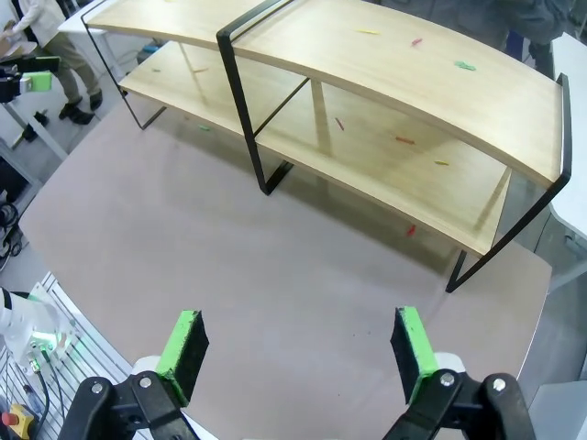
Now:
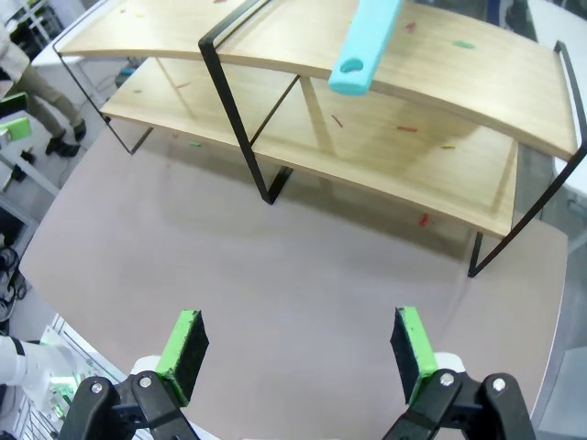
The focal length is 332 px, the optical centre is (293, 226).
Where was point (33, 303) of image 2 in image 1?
[27, 261]
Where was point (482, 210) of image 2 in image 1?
[466, 228]
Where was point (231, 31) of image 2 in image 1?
[248, 27]
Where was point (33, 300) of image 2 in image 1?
[27, 258]
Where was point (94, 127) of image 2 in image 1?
[109, 99]
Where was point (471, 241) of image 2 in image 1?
[455, 258]
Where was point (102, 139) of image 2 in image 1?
[116, 111]
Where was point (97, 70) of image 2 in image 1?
[121, 43]
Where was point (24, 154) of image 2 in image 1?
[37, 115]
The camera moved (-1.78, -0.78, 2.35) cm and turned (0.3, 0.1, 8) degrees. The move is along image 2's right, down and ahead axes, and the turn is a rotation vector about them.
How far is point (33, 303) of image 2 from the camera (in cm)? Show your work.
Match in image 1: (27, 261)
Lens distortion: too large to triangulate
Estimated depth ≈ 167.9 cm
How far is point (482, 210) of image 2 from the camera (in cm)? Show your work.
Match in image 1: (466, 228)
Lens distortion: too large to triangulate
Estimated depth ≈ 39.7 cm
